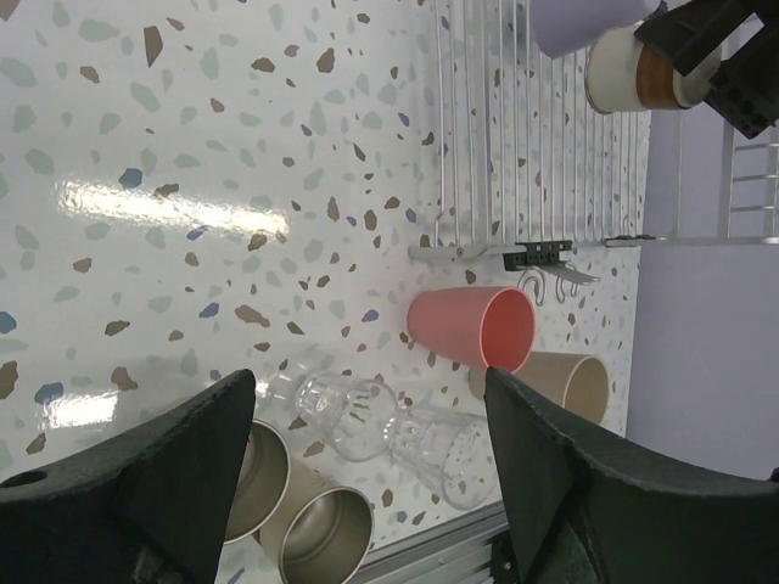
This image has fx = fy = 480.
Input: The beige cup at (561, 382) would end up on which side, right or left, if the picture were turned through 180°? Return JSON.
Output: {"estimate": "left"}
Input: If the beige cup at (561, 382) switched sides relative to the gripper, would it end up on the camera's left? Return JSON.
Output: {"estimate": "yes"}
